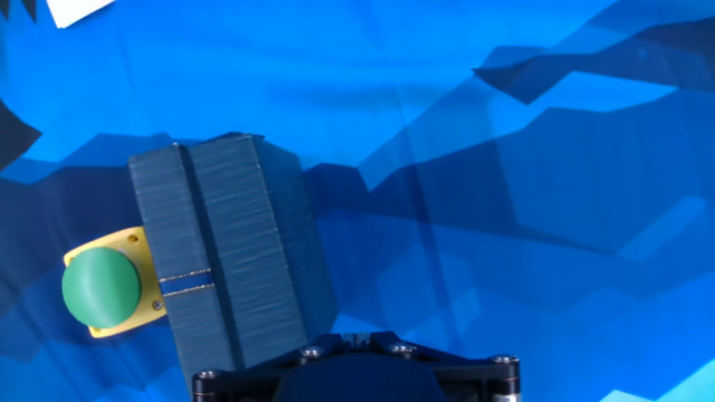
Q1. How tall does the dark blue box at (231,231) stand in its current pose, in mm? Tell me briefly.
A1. It's 152mm tall.

